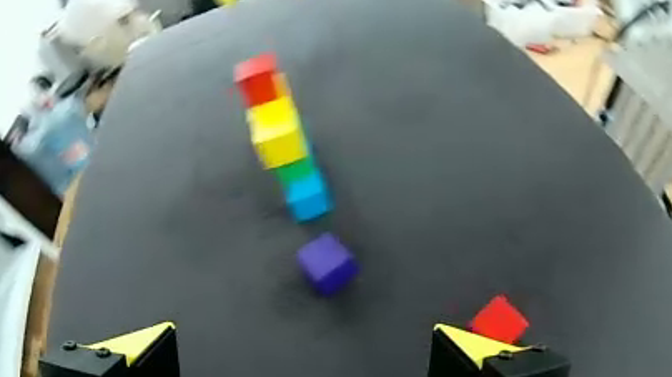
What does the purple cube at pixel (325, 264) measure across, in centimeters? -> 4.2
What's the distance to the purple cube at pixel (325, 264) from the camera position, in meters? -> 0.253
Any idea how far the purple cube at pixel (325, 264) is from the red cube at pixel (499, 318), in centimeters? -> 13.0
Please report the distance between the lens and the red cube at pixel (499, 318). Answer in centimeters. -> 19.4
